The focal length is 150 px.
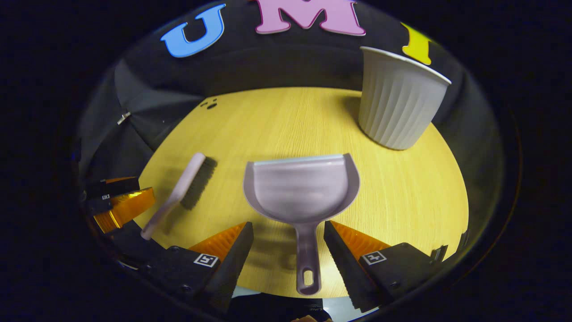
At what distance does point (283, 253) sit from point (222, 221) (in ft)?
0.360

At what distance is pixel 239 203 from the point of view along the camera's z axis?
213mm

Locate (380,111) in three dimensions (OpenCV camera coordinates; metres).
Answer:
(0.163, -0.106, 0.195)

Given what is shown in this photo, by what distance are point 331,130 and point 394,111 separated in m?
0.147

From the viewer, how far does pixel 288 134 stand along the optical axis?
294mm

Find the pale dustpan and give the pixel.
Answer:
(301, 189)

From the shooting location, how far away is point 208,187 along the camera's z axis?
0.236 metres

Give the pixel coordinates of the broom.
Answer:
(181, 192)

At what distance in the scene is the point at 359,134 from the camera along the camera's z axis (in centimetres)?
27.6

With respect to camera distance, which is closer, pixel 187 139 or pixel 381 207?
pixel 381 207

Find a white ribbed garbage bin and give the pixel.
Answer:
(397, 103)

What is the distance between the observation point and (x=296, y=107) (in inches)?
14.39

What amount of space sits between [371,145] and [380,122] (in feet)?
0.200

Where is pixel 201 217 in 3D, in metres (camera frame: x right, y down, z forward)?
(-0.148, 0.104, 0.200)

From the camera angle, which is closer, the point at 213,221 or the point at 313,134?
the point at 213,221

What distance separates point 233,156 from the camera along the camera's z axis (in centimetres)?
27.2

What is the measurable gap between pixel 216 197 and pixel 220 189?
0.060ft

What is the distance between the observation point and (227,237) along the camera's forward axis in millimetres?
103

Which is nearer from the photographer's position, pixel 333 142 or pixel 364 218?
pixel 364 218

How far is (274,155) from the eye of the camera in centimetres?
26.1
